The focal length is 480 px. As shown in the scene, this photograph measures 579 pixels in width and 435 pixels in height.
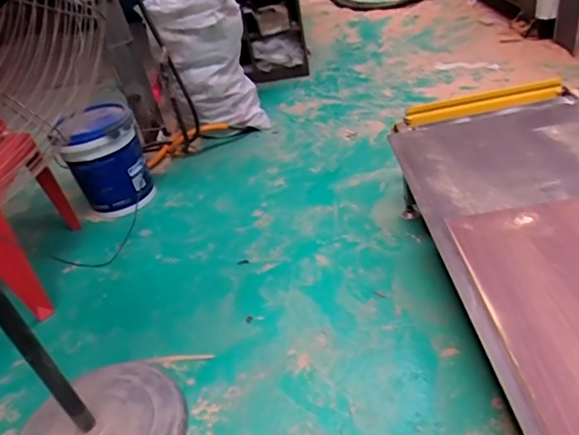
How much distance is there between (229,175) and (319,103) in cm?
66.1

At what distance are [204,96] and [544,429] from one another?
1722 mm

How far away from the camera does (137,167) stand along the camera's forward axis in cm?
179.2

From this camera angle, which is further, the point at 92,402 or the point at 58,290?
the point at 58,290

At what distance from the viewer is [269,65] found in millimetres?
2539

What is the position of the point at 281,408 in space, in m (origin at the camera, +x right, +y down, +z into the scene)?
(-0.019, 0.445, 1.118)

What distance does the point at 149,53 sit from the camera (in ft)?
6.771

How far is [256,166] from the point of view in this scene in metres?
1.951

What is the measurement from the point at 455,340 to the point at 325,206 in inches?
26.92

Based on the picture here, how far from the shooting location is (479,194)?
110.2cm

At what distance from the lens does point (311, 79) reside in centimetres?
253.4

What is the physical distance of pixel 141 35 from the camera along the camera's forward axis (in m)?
1.987

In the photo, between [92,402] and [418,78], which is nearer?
[92,402]

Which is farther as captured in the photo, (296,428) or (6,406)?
(6,406)

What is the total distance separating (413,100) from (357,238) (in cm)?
94.0

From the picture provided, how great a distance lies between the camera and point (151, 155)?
2.203 metres

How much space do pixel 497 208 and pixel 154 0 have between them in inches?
58.15

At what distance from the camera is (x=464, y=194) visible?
1.110 m

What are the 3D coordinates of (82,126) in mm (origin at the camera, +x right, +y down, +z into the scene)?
(-751, -331, 1745)

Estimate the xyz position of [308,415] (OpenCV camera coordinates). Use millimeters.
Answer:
(43, 451, 1094)

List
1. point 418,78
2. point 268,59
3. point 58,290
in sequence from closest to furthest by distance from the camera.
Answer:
point 58,290, point 418,78, point 268,59

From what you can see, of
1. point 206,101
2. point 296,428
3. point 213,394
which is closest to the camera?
point 296,428

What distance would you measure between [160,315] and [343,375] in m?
0.565
